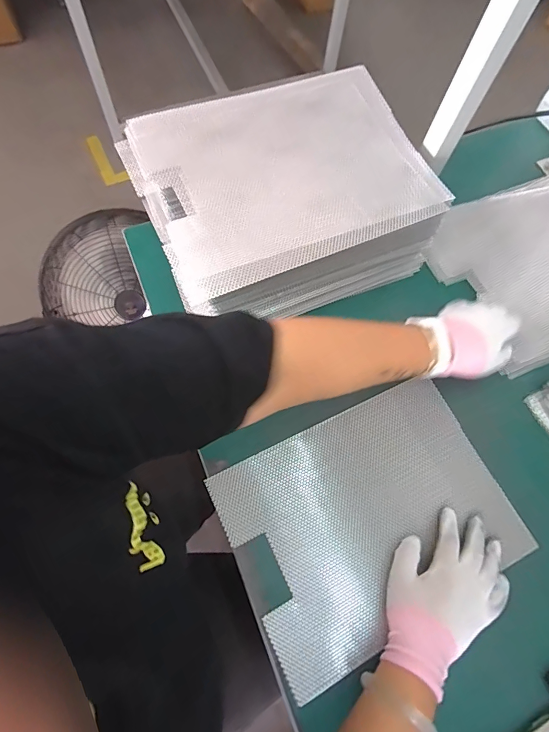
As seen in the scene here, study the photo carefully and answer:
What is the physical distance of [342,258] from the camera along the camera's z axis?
19.44 inches

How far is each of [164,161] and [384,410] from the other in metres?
0.42

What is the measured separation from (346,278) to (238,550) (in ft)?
1.23

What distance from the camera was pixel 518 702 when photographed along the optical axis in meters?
0.43

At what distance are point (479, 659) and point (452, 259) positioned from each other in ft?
1.78

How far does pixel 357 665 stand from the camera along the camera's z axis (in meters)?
0.42

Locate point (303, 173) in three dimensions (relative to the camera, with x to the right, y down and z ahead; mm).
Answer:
(37, -244, 500)

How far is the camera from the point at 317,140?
0.51 metres

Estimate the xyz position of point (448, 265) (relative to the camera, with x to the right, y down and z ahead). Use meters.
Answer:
(0.263, -0.151, 0.594)

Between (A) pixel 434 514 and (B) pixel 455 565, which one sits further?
(A) pixel 434 514

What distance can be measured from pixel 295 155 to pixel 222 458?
0.40 meters

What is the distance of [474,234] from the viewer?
0.61 m

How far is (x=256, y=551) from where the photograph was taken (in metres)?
0.46

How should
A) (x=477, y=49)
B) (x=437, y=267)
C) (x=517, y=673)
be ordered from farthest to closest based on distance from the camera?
(x=437, y=267)
(x=517, y=673)
(x=477, y=49)

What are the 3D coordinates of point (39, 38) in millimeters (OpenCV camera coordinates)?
(-1070, -1492, 1792)

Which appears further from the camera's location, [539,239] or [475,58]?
[539,239]

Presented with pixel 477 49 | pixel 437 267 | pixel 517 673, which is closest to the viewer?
pixel 477 49

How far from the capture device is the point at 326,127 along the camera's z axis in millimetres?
516

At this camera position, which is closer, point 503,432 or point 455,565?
point 455,565

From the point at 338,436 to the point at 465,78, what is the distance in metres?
0.44

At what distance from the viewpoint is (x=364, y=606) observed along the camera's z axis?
0.44 m

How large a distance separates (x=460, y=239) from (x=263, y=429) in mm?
420

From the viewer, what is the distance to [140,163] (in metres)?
0.47
